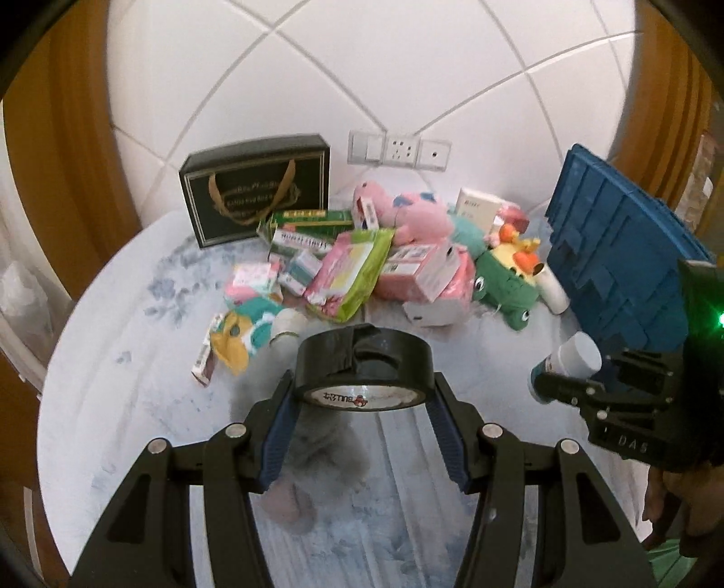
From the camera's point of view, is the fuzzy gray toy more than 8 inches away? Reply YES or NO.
YES.
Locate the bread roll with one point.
I don't see any bread roll in this image.
